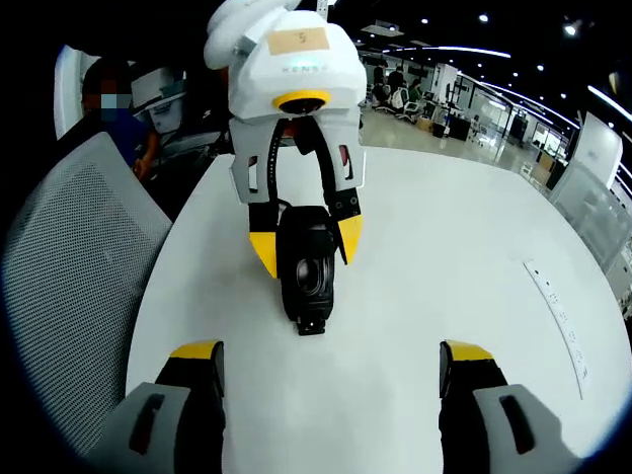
> Need to know the nearer one: the spot at pixel 400,239 or the spot at pixel 337,298.
The spot at pixel 337,298
> How far from the spot at pixel 457,256 is the spot at pixel 337,298?
0.184 m
> Who's farther from the camera here, the spot at pixel 172,239 or the spot at pixel 185,275?
The spot at pixel 172,239
> Please tell me whether the spot at pixel 291,82 or the spot at pixel 423,334 is farther from the camera.
The spot at pixel 423,334
> how far away is the spot at pixel 291,82 from the spot at pixel 400,239
0.247 m
> How far off is the spot at pixel 457,256 from whoever took this picture?
0.253 m
